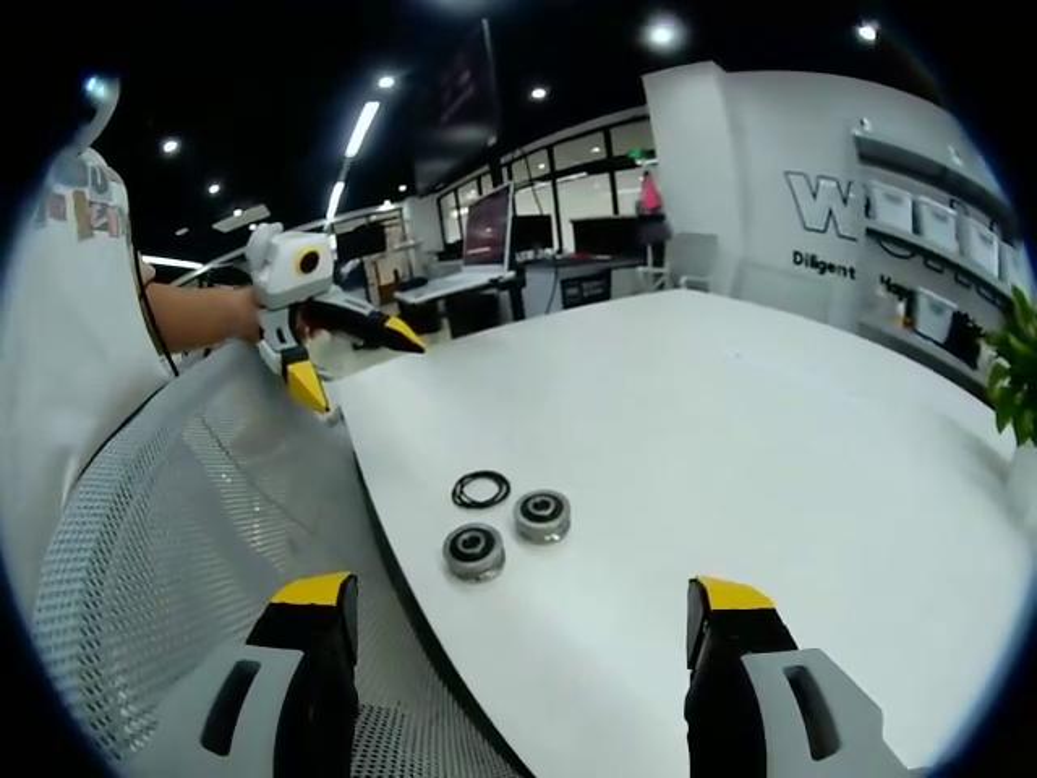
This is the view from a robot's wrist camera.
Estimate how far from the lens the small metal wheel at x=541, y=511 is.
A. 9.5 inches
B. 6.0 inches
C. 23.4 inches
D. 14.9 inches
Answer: A
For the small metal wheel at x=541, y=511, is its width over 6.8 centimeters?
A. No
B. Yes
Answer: A
